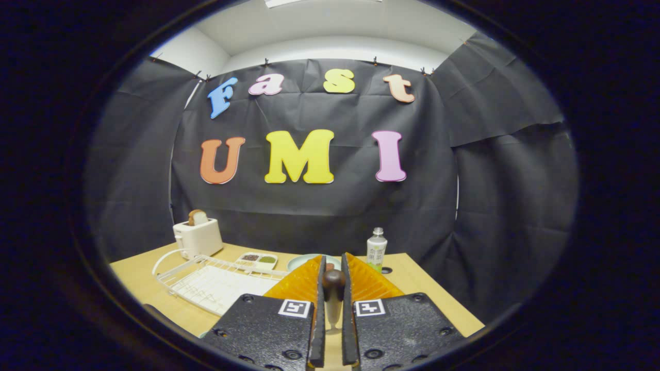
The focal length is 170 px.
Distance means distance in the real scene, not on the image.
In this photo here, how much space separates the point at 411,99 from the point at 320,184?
0.822 m

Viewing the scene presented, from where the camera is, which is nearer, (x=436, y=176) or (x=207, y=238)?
(x=207, y=238)

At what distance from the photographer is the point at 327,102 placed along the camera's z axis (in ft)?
2.608

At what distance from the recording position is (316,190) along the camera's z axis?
773 millimetres

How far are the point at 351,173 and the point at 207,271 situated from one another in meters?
0.777

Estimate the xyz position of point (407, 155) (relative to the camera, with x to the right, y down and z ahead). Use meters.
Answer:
(0.371, -0.201, 0.781)

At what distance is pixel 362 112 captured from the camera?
0.803 metres

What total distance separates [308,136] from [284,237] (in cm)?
58.7

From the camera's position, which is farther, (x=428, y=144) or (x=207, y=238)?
(x=428, y=144)

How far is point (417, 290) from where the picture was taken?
344 mm

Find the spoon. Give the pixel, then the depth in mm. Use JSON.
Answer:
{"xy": [334, 291], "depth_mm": 89}

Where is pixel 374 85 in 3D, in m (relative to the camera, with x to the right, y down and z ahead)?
(0.245, -0.747, 0.812)

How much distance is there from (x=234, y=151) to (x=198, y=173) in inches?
11.50

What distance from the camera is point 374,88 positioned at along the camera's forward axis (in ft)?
2.657

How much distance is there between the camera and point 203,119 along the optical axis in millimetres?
715

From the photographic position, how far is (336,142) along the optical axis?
2.587ft

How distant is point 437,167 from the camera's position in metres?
0.773
